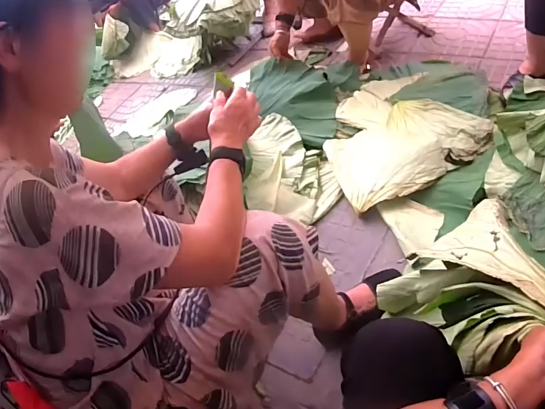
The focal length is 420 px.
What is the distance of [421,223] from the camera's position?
0.929 meters

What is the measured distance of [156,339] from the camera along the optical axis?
582 mm

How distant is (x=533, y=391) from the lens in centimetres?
29.3

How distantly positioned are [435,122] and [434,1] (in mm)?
929

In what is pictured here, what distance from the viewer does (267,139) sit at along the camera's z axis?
130.3 cm

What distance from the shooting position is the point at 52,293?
415 mm

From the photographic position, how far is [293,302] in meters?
0.639

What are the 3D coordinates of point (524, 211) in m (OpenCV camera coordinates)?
(0.536, 0.025, 0.774)

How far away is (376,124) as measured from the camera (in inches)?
46.55

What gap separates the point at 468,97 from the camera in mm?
1105

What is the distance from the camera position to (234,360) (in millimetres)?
585

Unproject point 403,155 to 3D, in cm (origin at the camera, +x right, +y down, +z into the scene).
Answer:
(33.7, -12.5, 102.7)

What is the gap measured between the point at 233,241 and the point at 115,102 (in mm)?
1965

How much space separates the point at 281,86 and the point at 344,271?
696 mm

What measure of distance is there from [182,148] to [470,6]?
1.436 m

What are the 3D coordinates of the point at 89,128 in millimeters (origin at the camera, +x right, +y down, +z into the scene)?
(-536, -191, 1089)

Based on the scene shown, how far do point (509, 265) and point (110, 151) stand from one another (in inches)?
40.82
